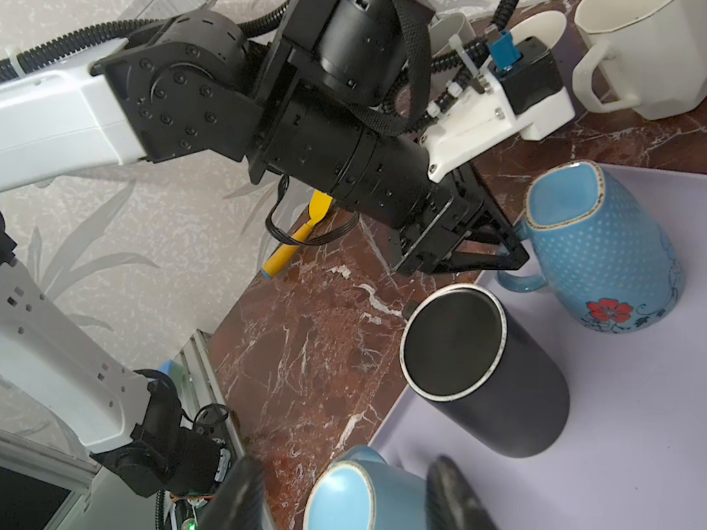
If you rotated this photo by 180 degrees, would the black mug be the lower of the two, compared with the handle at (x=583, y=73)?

No

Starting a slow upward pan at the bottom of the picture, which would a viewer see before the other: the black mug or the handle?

The black mug

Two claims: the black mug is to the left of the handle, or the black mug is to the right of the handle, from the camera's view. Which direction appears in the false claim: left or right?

Right

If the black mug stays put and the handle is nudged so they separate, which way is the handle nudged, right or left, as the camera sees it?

Right

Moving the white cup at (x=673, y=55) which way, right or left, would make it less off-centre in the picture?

Left

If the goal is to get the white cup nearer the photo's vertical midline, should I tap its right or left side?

Right

